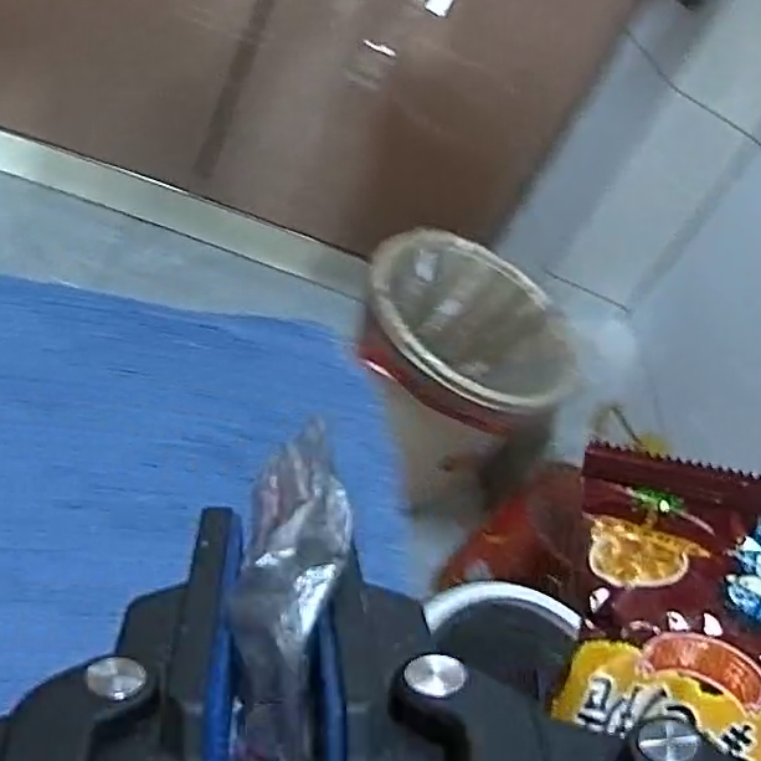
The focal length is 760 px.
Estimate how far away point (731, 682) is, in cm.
13.0
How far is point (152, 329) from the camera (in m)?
0.408
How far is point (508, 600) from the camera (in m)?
0.618
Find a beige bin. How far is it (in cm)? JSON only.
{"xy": [462, 404], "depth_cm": 79.1}
